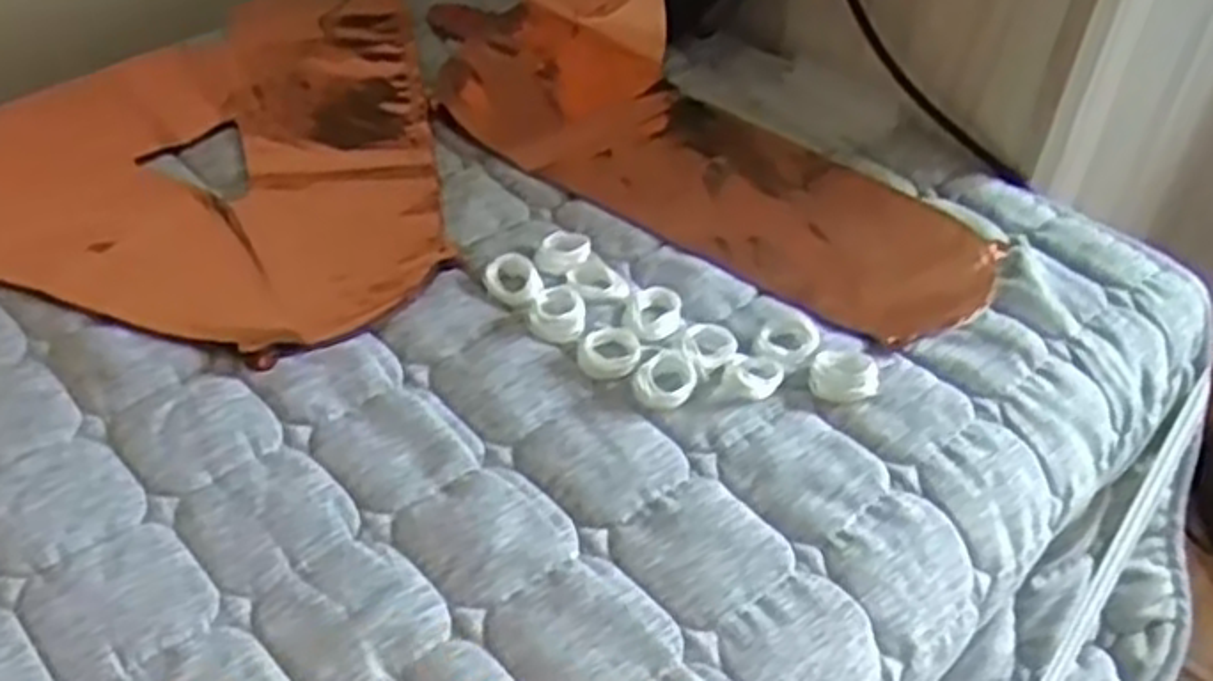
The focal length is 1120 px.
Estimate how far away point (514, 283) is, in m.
0.572
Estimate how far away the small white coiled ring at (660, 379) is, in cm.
53.1
